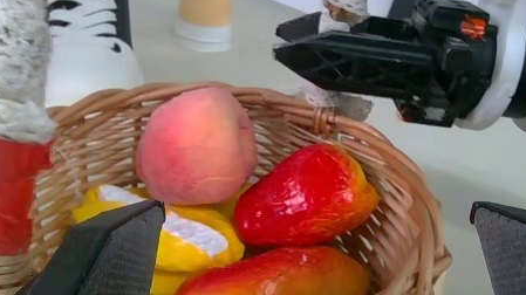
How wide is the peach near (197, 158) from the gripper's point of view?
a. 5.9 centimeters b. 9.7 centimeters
a

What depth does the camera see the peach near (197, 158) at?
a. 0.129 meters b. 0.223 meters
b

